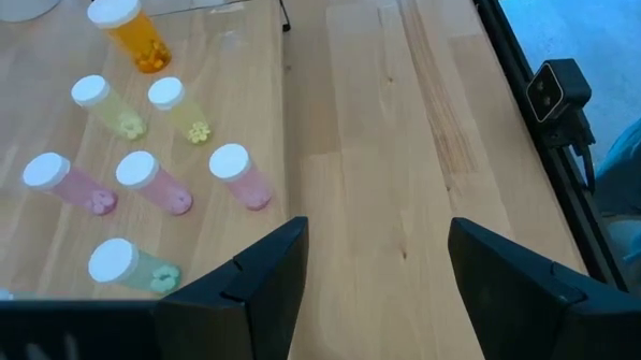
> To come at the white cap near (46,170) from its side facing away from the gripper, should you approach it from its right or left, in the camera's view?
left
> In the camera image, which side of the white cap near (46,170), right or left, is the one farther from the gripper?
left
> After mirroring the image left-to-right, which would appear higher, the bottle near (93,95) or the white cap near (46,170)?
the bottle
